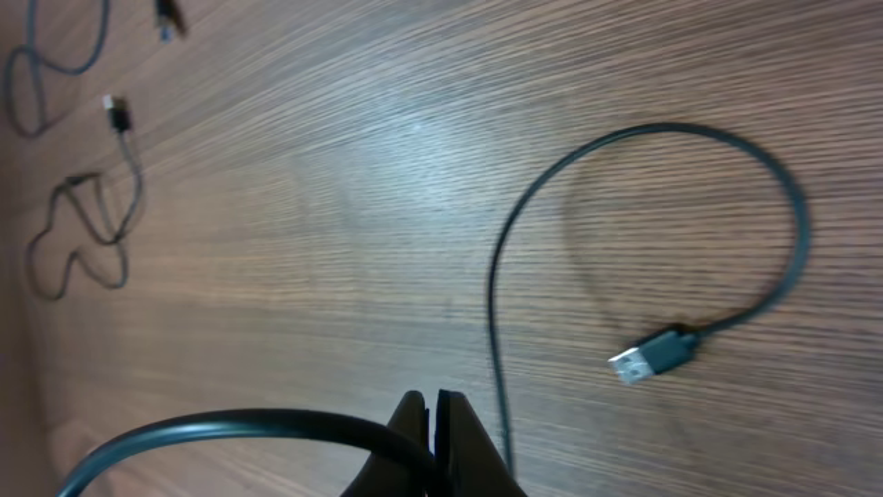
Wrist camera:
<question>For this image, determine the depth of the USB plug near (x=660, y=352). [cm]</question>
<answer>17.6 centimeters</answer>
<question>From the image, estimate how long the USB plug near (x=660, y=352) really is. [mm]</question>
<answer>34 millimeters</answer>
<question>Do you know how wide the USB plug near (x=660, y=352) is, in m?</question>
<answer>0.015 meters</answer>
